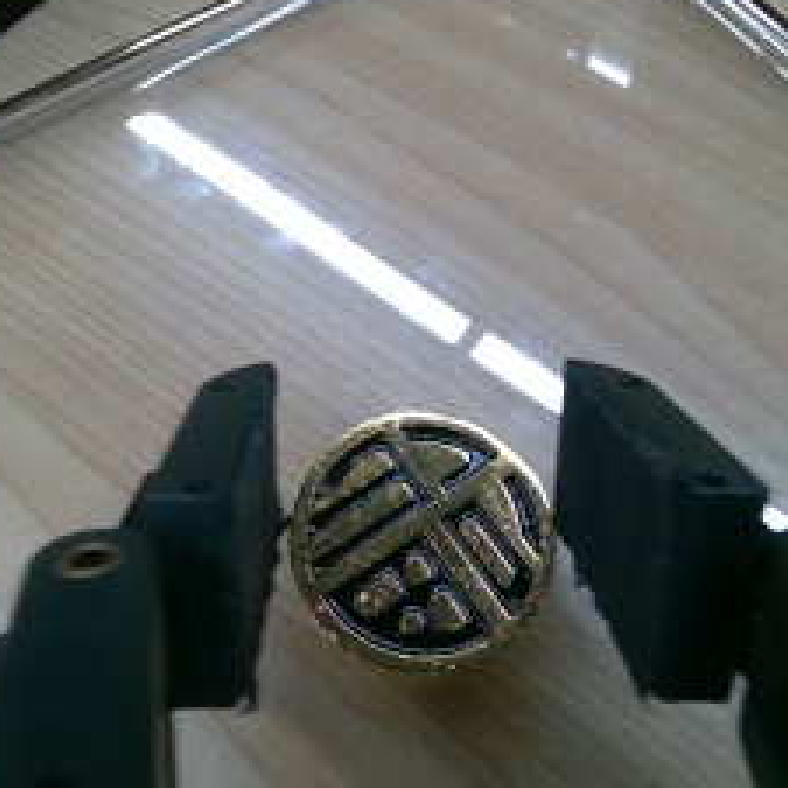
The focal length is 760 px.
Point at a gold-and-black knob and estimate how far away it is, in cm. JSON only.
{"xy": [422, 537], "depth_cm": 8.7}
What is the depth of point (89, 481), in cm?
12.9
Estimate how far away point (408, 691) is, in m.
0.11
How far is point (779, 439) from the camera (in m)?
0.13
